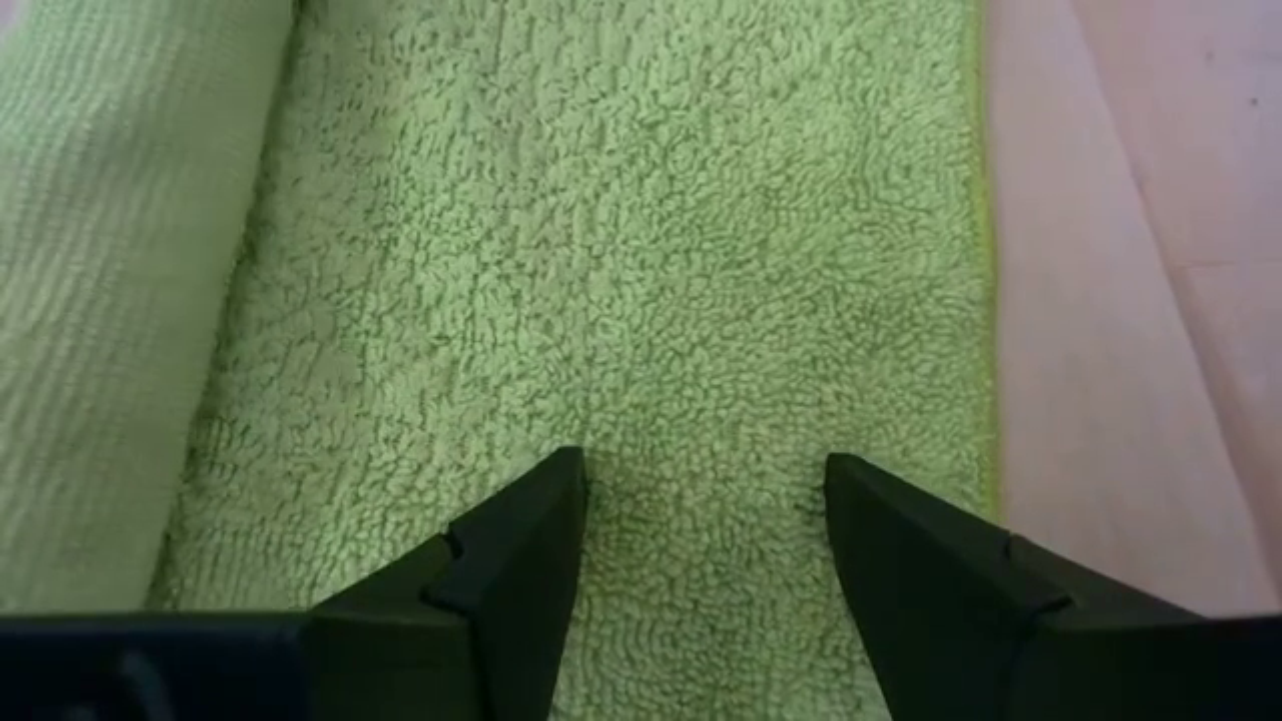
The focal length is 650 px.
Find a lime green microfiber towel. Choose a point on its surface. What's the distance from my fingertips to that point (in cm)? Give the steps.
Where the fingertips would meet: pixel (706, 480), depth: about 11.0 cm
Lime green microfiber towel: pixel (615, 241), depth: about 11.7 cm
Ahead = object depth - fingertip depth = 11.7 - 11.0 = 0.7 cm
Right of the fingertips: about -1.6 cm
Down from the fingertips: about -4.2 cm
Distance = sqrt(ahead^2 + right^2 + down^2) = sqrt(0.7^2 + (-1.6)^2 + (-4.2)^2) = 4.5 cm
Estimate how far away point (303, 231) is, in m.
0.115
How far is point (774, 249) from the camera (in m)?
0.119
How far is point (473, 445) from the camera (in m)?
0.109
